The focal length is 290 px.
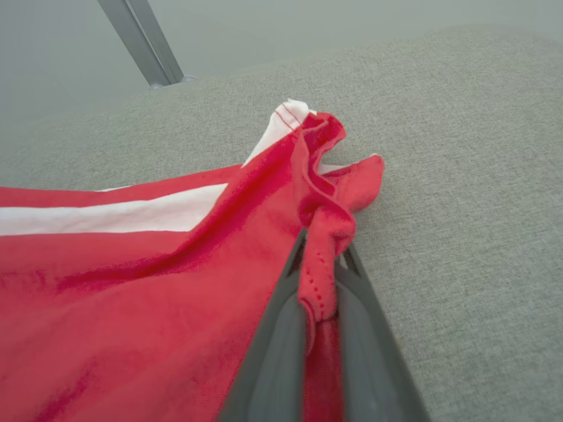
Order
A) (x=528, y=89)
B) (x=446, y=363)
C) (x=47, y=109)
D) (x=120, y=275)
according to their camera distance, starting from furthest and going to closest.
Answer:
(x=47, y=109) → (x=528, y=89) → (x=120, y=275) → (x=446, y=363)

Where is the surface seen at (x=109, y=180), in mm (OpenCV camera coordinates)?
(-127, -23, 226)

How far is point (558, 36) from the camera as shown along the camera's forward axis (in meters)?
0.56

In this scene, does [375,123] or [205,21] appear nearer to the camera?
[375,123]

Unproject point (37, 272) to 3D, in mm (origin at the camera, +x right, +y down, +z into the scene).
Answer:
(-129, 33, 163)

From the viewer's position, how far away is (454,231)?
0.15 metres

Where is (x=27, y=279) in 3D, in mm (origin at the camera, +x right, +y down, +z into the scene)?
(-135, 36, 163)

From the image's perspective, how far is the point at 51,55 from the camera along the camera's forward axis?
559 mm

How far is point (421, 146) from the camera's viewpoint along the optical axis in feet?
0.62

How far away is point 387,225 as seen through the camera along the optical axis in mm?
159

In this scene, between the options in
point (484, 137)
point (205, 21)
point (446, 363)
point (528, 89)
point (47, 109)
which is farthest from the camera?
point (47, 109)

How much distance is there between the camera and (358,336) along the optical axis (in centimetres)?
6.3

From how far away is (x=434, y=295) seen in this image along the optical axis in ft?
0.43

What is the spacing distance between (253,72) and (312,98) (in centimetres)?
9.0

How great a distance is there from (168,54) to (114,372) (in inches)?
23.66

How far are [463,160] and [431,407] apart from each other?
14.3 cm

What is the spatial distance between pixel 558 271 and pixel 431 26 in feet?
1.98

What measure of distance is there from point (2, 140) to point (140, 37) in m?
0.34

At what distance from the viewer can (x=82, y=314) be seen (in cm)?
14.0

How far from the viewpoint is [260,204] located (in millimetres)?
162

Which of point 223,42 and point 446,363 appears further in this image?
point 223,42

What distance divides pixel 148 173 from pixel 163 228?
65 millimetres

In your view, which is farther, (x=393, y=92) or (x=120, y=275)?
(x=393, y=92)
